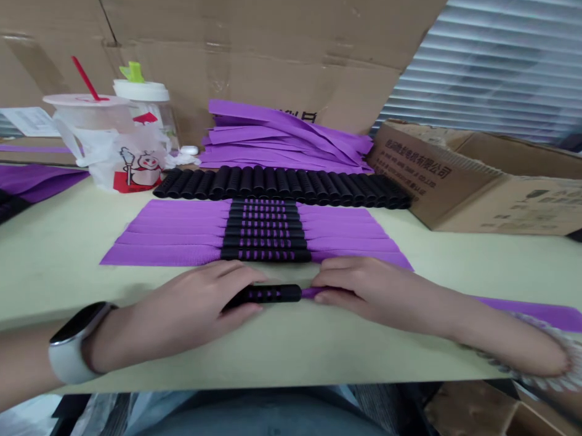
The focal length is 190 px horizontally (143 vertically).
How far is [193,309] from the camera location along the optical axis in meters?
0.143

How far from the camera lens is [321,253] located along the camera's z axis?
10.66 inches

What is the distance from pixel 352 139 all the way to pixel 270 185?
1.008 ft

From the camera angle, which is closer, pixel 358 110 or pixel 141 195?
pixel 141 195

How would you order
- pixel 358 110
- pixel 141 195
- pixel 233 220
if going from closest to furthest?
pixel 233 220 → pixel 141 195 → pixel 358 110

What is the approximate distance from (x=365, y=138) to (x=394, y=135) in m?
0.078

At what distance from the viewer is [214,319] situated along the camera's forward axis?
6.01 inches

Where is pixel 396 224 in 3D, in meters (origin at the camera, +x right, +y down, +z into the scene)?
(0.193, 0.015, 0.393)

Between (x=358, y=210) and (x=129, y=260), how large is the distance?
378 mm

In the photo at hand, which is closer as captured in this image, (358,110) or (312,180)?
(312,180)

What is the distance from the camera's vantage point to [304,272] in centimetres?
24.9

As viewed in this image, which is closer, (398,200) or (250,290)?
(250,290)

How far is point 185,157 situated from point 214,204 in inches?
8.18

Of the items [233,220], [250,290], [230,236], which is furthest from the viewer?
[233,220]

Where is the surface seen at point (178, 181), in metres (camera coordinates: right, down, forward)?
(-0.219, -0.094, 0.350)

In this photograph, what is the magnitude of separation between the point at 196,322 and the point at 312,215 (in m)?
0.244

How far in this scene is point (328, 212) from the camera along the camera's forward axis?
1.160ft

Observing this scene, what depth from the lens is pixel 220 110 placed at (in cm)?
37.4

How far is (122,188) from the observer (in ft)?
1.003

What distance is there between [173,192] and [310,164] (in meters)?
0.337

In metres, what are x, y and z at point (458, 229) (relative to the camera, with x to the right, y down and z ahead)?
(0.286, 0.026, 0.377)

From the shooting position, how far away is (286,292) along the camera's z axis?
206mm

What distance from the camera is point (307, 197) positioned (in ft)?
1.207
